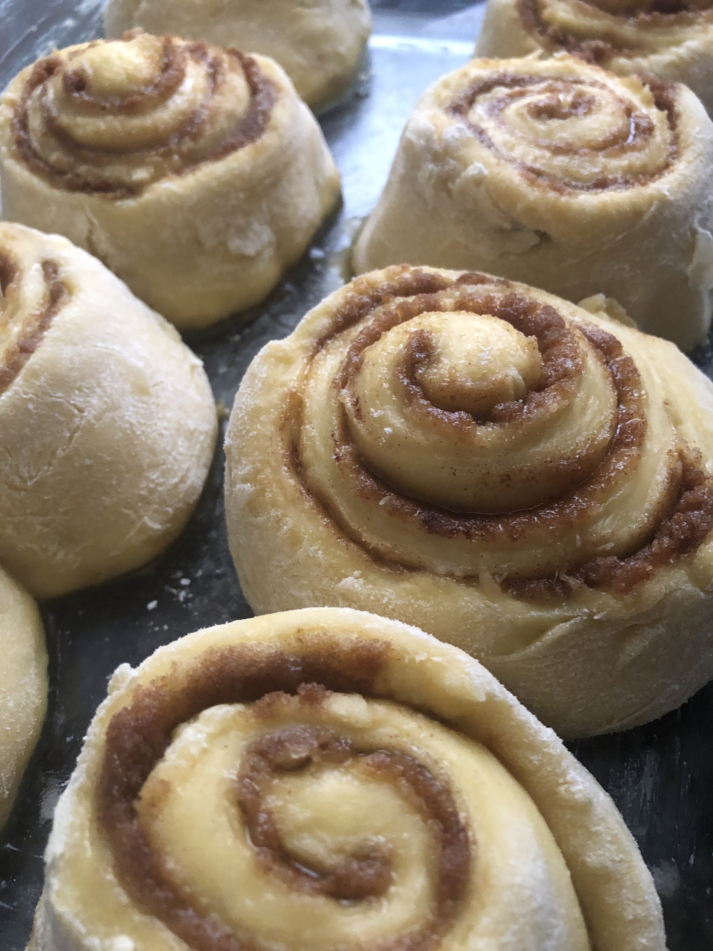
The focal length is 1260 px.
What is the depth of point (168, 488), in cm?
22.2
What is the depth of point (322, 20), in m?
0.280
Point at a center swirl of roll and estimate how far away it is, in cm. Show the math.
Pixel: (478, 403)
Endpoints: (341, 386), (617, 420)
Span in the image = √((617 - 341)² + (420 - 386)²) = 278 px
True span ≈ 4.2 cm
Depth = focal length × true span / span in the image = 1260 × 4.2 / 278 = 19.0 cm
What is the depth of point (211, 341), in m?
0.257
